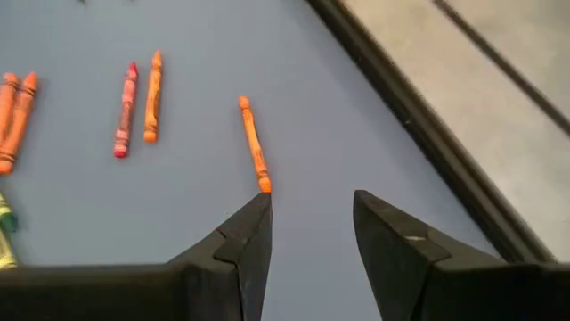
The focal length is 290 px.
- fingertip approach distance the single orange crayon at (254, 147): 124 millimetres
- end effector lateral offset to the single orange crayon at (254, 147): left 34 millimetres
